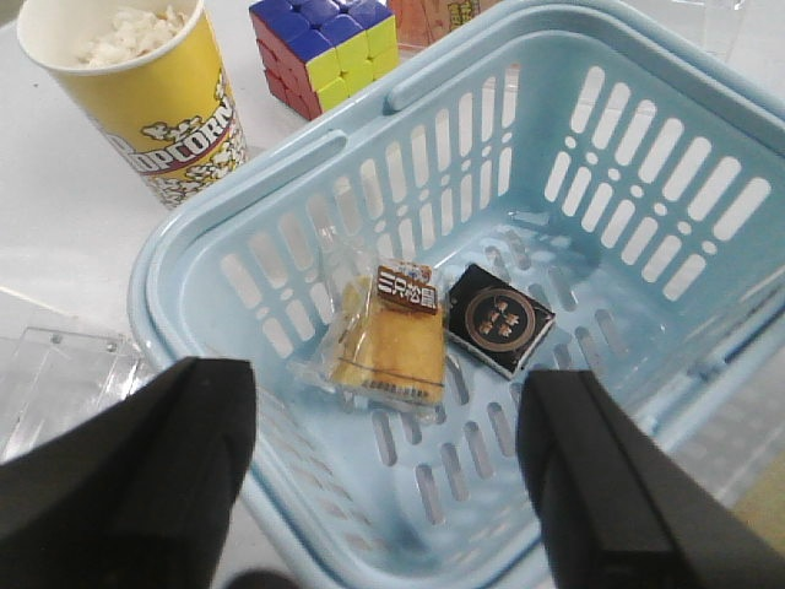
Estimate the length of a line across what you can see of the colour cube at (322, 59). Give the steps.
Physical size ≈ 11.9 cm
Opposite edges: (263, 59), (398, 59)
Size in pixels = 398 - 263 = 135 px
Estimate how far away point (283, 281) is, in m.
0.367
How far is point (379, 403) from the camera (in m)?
0.425
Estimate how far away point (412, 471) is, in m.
0.402
